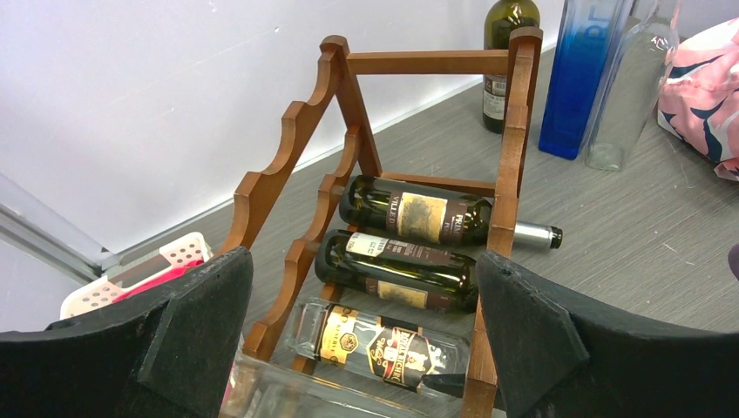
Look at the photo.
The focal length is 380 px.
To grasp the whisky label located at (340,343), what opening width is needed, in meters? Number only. 0.040
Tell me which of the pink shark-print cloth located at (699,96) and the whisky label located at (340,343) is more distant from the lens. pink shark-print cloth
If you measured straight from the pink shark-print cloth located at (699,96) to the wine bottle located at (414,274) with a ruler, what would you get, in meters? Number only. 0.475
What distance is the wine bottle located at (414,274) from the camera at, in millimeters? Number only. 434
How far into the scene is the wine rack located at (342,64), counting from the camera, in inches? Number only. 16.9
